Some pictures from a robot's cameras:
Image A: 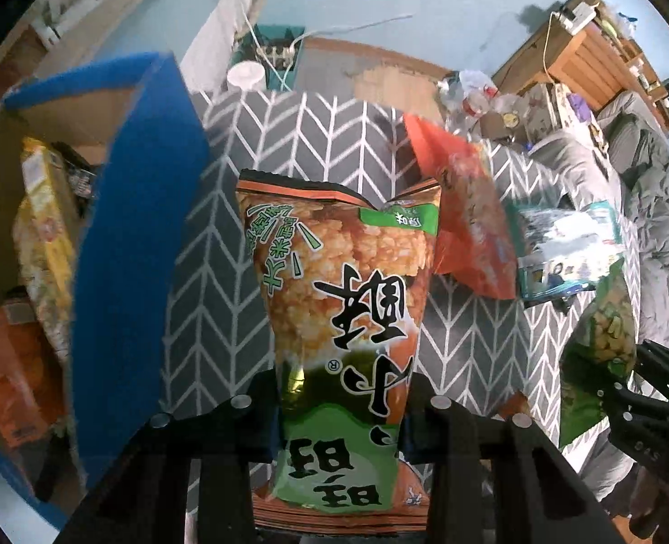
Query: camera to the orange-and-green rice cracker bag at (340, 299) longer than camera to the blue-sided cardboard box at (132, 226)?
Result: No
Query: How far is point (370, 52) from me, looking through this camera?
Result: 1010 millimetres
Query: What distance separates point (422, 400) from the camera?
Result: 80 millimetres
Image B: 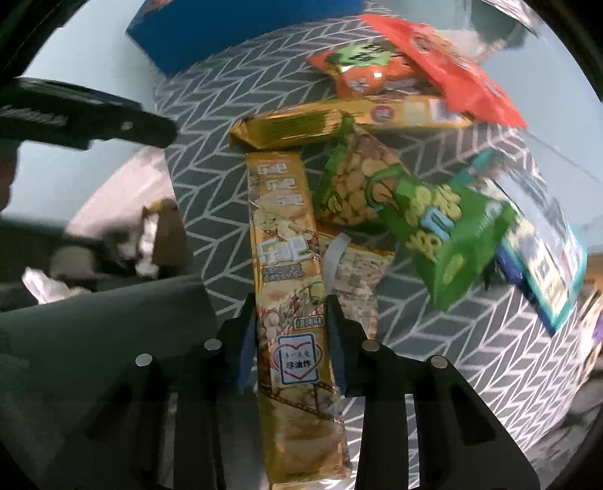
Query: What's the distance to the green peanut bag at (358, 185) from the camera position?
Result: 133 millimetres
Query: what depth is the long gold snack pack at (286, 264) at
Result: 119 millimetres
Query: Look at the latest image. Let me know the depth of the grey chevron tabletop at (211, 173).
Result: 197 millimetres
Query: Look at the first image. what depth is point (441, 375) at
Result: 202 millimetres
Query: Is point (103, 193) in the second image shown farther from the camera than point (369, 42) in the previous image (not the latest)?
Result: No
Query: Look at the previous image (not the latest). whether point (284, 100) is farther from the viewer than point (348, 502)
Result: Yes
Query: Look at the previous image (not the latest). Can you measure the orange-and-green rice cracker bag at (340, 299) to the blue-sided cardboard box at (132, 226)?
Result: 111 millimetres
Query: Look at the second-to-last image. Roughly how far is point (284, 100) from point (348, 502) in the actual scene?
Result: 267 millimetres
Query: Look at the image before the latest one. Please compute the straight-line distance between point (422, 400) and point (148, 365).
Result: 167 millimetres
